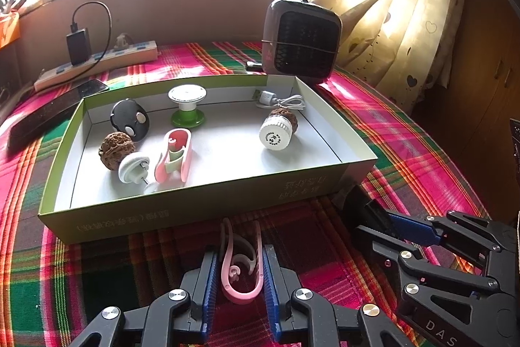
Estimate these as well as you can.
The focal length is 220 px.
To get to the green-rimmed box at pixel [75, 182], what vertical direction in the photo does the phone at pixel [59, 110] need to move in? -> down
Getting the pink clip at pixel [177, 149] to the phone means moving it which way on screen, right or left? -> left
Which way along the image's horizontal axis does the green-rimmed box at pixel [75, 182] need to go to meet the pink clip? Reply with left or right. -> right
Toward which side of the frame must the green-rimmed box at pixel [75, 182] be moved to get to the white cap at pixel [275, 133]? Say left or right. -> right
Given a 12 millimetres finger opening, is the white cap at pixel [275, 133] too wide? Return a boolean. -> True
